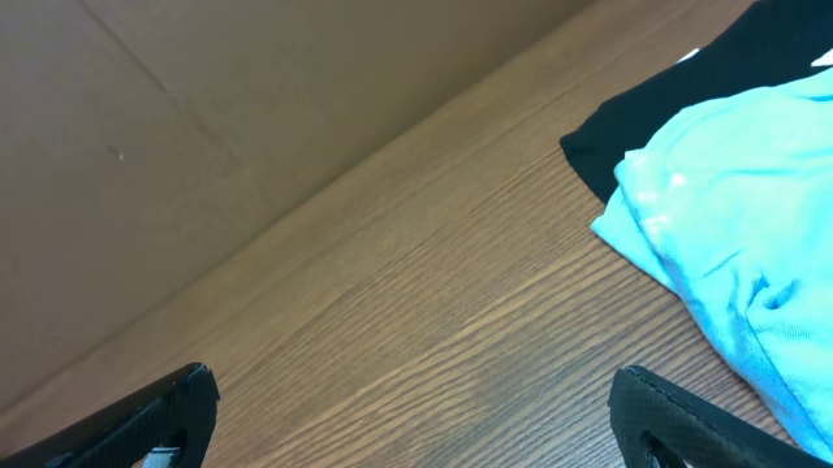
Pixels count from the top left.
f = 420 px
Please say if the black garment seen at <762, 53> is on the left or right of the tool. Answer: Right.
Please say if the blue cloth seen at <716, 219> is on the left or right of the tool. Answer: Right.
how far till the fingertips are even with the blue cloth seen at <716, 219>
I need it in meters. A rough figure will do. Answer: Around 0.15 m forward.
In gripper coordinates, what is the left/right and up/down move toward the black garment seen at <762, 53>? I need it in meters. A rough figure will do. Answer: The gripper should go 0.28 m right and 0.06 m up.
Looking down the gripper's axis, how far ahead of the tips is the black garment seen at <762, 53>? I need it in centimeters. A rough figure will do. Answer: Approx. 30 cm.
